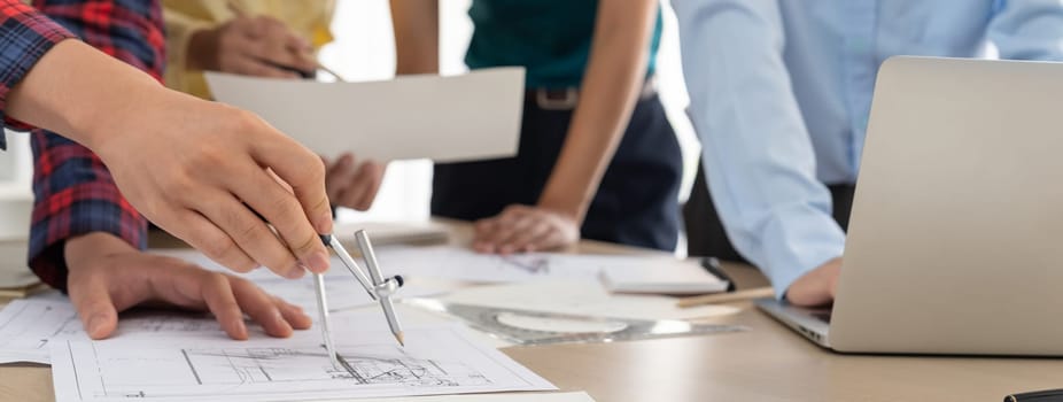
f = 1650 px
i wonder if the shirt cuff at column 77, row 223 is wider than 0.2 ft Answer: Yes.
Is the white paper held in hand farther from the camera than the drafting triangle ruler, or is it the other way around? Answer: The white paper held in hand.
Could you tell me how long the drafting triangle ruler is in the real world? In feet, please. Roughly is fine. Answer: About 1 ft.
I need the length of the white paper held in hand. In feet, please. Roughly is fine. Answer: About 1 ft.
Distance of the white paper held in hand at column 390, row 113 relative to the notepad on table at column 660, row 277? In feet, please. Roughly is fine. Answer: About 1 ft.
